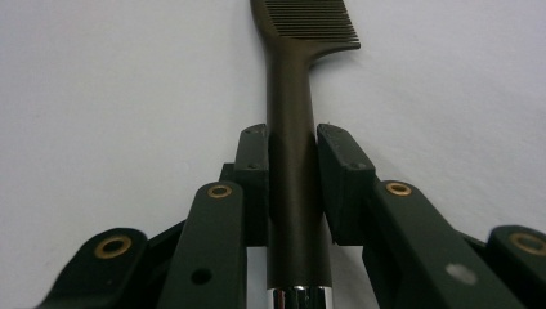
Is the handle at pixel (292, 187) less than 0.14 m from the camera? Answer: yes
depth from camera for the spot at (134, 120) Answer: 0.136 m
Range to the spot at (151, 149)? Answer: 0.126 m
